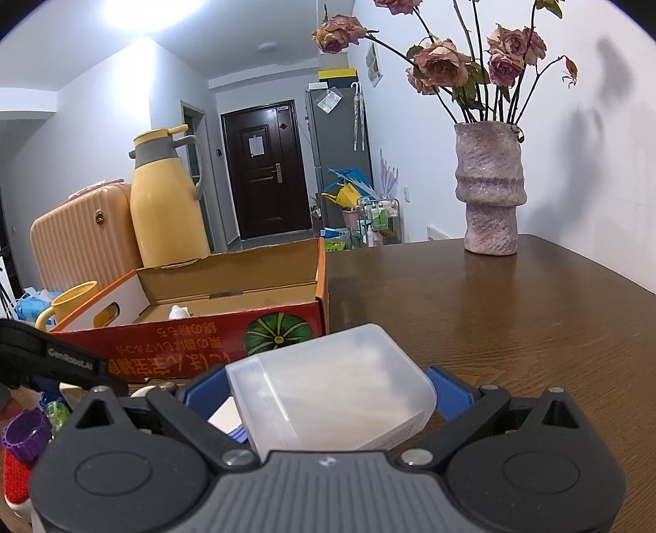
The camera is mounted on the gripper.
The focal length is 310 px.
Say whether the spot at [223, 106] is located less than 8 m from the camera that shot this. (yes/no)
yes
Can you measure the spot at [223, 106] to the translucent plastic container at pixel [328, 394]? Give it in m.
Around 5.1 m, point to point.
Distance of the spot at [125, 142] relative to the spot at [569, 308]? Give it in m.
Approximately 3.3 m.
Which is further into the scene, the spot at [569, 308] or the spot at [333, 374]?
The spot at [569, 308] is further away.
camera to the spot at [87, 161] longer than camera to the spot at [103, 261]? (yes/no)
yes
